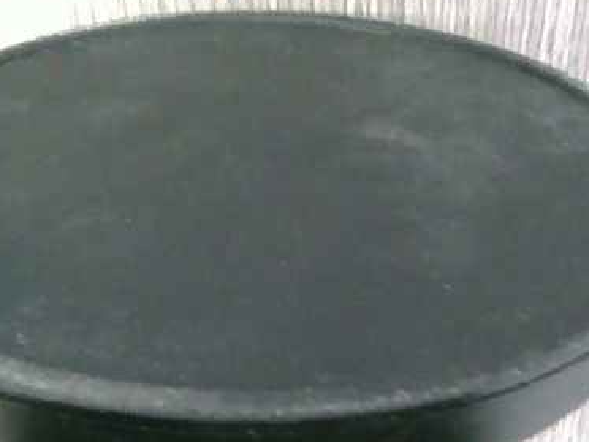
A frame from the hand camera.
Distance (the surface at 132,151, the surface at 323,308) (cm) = 4
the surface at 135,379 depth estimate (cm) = 6
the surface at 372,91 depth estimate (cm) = 12
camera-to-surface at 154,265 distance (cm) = 8
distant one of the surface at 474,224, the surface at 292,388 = surface at 474,224
